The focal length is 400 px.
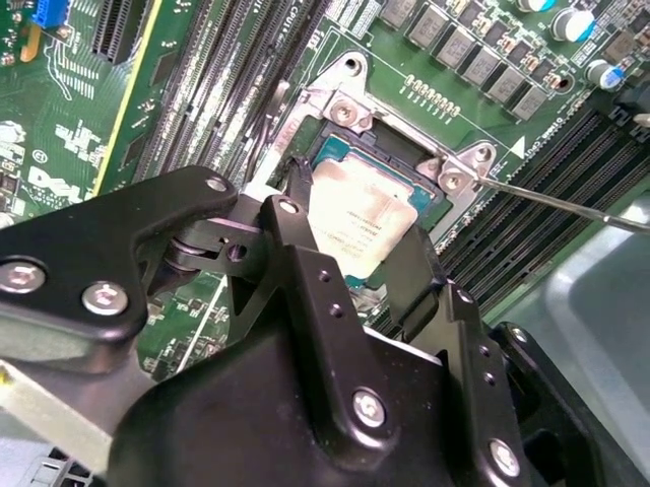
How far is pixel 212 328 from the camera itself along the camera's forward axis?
0.656ft

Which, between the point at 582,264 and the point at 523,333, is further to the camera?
the point at 582,264

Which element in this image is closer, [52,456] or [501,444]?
[501,444]

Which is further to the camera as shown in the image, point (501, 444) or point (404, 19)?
point (404, 19)

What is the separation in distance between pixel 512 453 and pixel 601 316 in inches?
4.19

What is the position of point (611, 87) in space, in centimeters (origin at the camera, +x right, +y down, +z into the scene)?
(9.0, -4.8, 12.4)

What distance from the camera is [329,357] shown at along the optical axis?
0.225 ft

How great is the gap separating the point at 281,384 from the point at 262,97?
99 millimetres

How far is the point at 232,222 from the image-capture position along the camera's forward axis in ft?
0.347

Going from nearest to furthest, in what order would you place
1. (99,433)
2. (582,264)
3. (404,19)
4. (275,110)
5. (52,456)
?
(99,433) < (404,19) < (275,110) < (582,264) < (52,456)

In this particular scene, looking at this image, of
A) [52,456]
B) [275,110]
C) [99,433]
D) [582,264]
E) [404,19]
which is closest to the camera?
[99,433]

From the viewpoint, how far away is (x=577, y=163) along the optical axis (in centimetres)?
14.1

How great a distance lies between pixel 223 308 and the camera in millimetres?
193

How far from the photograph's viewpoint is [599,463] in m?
0.084

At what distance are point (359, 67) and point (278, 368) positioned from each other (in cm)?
10.1

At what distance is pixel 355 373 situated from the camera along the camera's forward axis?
6.9 centimetres

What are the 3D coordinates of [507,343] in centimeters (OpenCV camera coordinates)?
(5.3, 3.0, 11.5)

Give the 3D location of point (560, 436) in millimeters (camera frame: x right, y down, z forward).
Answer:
(55, 46, 93)

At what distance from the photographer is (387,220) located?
0.501 feet

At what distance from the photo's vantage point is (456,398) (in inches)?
3.21

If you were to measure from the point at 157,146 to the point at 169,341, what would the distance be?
10.8 centimetres

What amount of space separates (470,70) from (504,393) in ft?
0.309

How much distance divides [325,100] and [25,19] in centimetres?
8.9
